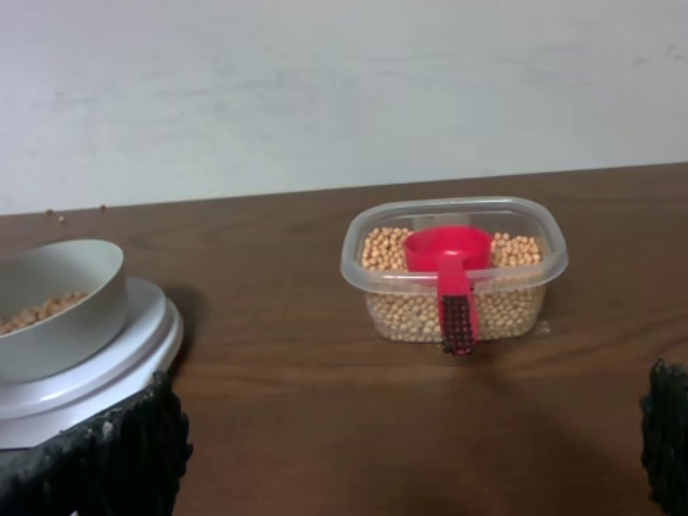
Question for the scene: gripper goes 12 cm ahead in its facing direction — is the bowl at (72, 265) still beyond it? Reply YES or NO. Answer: YES
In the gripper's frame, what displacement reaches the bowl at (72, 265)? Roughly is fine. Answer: left: 26 cm, down: 8 cm, forward: 25 cm
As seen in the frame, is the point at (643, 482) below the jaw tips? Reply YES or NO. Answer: YES
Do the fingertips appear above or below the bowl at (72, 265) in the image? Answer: below
